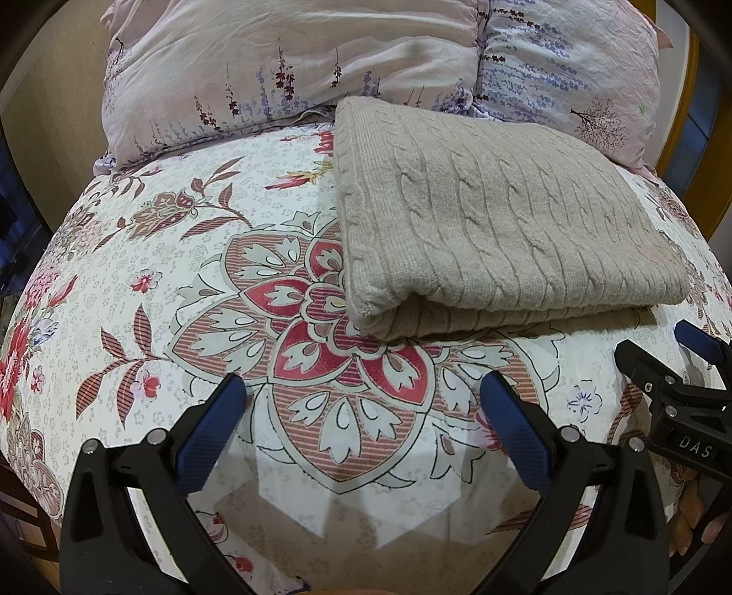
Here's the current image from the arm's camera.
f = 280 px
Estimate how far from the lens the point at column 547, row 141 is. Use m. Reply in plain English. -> Looking through the camera, the point at column 547, row 141 is about 0.173 m away.
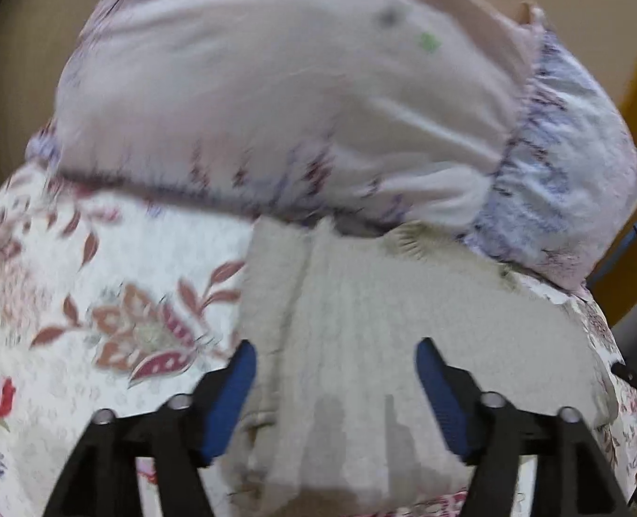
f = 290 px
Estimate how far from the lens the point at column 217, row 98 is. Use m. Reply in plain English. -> Looking through the camera, the point at column 217, row 98 is about 0.185 m away.
